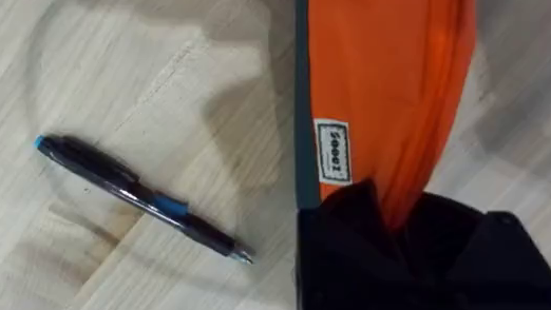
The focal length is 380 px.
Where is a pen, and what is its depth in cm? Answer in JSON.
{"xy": [86, 161], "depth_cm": 22.1}
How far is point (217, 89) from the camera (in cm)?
22.9
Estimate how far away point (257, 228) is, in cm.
25.8
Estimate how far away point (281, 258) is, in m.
0.268
